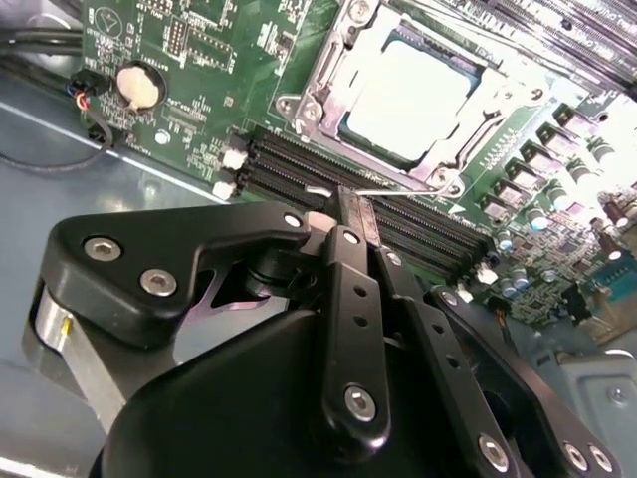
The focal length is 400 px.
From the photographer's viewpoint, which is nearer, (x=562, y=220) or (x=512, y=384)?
(x=512, y=384)

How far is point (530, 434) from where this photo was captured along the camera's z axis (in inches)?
3.33

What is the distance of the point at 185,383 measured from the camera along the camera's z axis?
6.0 cm

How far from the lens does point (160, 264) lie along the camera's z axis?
2.97 inches

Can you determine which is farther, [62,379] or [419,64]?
[419,64]

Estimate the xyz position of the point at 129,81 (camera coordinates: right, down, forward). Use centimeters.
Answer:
(-8.7, -7.3, 18.3)

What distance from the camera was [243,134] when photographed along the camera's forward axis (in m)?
0.184

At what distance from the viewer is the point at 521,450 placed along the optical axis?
0.085 meters

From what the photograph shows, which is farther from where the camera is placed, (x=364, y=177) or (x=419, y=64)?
(x=364, y=177)

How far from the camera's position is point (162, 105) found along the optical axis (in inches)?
7.66

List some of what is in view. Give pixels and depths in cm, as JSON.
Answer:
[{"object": "board", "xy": [189, 40], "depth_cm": 17.2}, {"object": "socket", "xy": [317, 85], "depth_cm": 17.2}, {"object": "cpu", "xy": [408, 94], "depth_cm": 16.6}]

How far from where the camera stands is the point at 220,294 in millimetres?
103

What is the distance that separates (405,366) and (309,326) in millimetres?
23

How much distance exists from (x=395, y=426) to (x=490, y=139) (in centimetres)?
15.3

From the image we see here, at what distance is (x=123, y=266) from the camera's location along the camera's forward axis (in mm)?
71

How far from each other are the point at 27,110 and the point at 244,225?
180 millimetres

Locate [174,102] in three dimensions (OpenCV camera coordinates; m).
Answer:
(-0.070, -0.066, 0.192)

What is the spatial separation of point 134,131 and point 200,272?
14.6 cm
